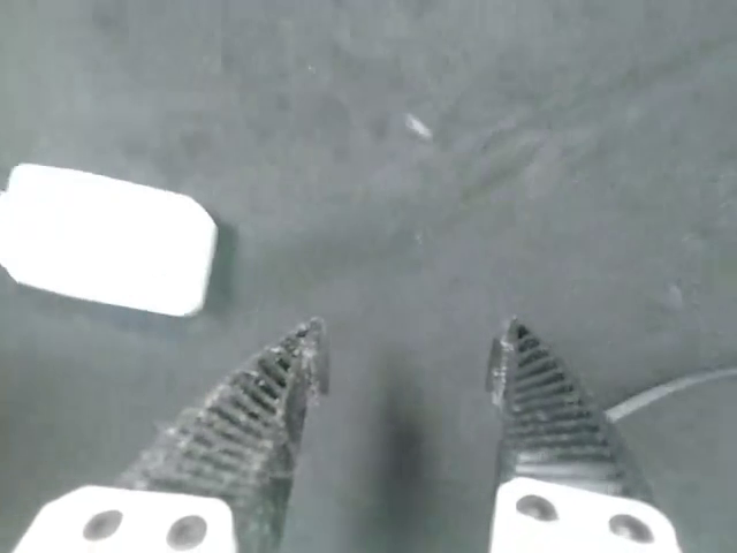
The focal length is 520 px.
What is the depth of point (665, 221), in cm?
18.5
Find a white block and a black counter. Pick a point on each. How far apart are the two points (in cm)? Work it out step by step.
White block: at (111, 239), depth ≈ 14.8 cm
Black counter: at (553, 138), depth ≈ 18.1 cm
Gap across the image ≈ 14.1 cm
Depth gap = 18.1 - 14.8 = 3.3 cm
Straight-line distance = sqrt(gap across the image^2 + depth gap^2) = sqrt(14.1^2 + 3.3^2) = 14.5 cm
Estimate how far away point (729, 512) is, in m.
0.186
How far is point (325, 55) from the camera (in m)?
0.173
